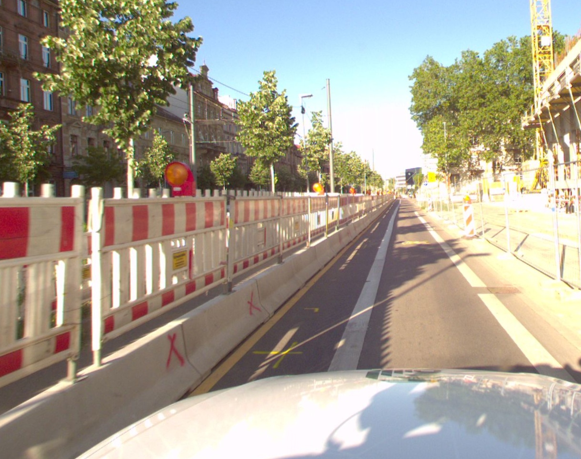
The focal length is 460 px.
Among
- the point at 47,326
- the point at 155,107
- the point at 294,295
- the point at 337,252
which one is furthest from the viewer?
the point at 337,252

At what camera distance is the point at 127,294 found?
3.58 metres

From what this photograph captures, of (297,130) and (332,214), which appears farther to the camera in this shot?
(297,130)

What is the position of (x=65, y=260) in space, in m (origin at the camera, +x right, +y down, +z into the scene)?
(-1.21, 0.16, 2.99)

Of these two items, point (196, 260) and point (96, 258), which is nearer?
point (96, 258)

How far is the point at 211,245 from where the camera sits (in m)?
4.98

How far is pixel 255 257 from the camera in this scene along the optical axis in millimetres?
6243

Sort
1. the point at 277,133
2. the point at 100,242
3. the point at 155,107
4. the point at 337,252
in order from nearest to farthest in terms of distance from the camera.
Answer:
the point at 100,242
the point at 155,107
the point at 337,252
the point at 277,133

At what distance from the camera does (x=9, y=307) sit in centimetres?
267

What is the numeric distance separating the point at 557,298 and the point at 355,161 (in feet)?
136

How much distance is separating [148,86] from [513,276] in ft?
25.4

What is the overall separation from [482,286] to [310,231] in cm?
382

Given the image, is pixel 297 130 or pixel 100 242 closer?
pixel 100 242

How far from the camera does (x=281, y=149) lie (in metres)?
19.5

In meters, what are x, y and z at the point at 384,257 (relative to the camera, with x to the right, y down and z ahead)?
(2.37, 0.69, 11.23)

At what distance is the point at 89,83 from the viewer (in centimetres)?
858

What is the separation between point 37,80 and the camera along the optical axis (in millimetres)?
9021

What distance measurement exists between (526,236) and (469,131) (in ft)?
176

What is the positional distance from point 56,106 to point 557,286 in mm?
46590

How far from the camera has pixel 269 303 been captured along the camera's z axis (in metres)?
6.36

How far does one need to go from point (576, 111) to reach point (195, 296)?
32553mm

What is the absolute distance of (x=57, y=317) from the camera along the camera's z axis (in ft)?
9.71

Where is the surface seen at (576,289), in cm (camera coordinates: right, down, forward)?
(412, 89, 602)
